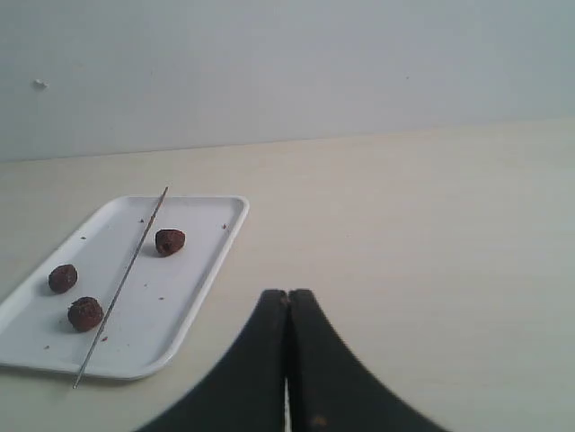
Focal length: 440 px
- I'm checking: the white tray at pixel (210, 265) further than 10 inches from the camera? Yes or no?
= yes
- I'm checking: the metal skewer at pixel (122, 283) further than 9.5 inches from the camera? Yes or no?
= yes
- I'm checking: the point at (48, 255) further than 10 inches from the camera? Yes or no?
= yes
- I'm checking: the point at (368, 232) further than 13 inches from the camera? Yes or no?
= yes
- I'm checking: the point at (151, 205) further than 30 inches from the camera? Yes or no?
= no
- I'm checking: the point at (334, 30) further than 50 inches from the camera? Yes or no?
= no
